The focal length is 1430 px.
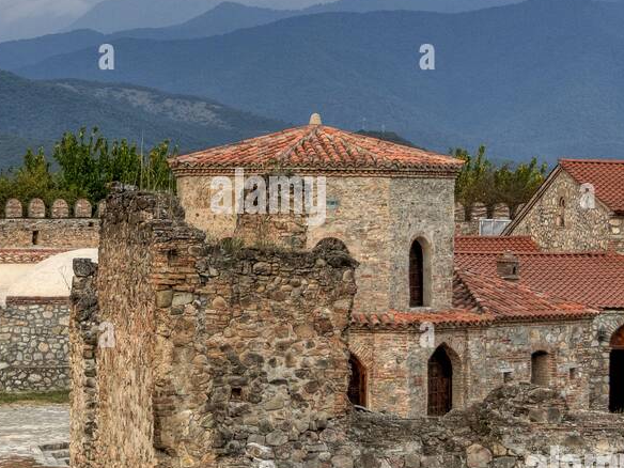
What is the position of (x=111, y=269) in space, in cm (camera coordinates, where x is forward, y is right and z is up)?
(1568, -220, -39)

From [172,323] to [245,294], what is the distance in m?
0.87

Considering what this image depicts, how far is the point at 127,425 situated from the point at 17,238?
93.2 feet

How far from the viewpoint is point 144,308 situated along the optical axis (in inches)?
548

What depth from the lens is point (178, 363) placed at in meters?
13.4

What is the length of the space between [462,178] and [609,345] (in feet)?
126

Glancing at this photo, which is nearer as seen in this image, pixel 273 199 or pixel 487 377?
pixel 273 199

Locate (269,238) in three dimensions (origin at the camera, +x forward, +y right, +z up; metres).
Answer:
(17.45, -0.51, -0.06)

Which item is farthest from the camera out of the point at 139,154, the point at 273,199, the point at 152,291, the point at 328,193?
the point at 139,154

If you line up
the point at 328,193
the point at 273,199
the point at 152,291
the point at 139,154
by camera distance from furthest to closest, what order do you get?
1. the point at 139,154
2. the point at 328,193
3. the point at 273,199
4. the point at 152,291

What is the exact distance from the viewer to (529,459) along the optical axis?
14.7 m

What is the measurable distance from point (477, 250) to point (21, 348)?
44.6 feet

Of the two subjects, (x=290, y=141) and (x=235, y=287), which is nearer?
(x=235, y=287)

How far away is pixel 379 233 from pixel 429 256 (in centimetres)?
171

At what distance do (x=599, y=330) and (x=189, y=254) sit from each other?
79.9 ft

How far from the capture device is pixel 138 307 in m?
14.2

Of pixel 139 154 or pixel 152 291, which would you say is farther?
pixel 139 154

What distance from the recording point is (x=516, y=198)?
222ft

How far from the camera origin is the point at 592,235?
4064cm

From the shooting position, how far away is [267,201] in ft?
71.0

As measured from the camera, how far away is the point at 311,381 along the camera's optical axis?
14259 millimetres

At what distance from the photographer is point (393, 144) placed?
2753 cm

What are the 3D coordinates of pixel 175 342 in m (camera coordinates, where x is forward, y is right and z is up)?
(13.42, -1.28, -1.02)
